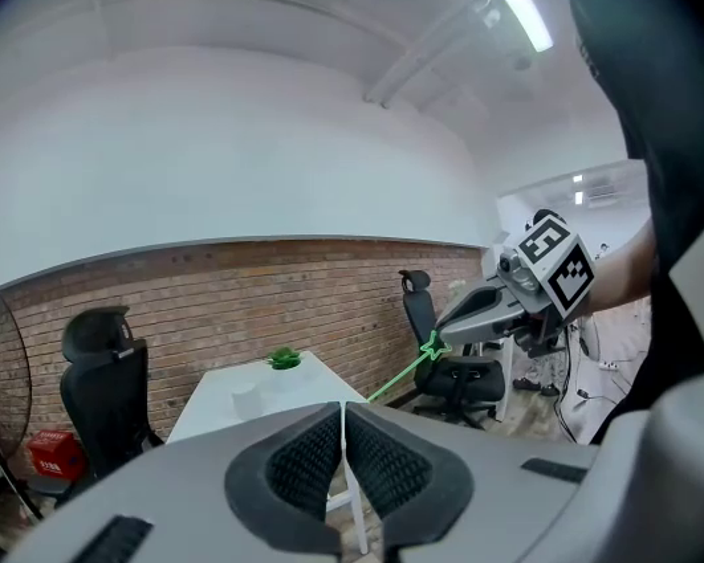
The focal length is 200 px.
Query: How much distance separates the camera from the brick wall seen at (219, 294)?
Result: 0.971 metres
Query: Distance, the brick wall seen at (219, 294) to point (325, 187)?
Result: 0.916 metres
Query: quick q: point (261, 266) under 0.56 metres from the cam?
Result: no
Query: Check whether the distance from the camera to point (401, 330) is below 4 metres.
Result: yes
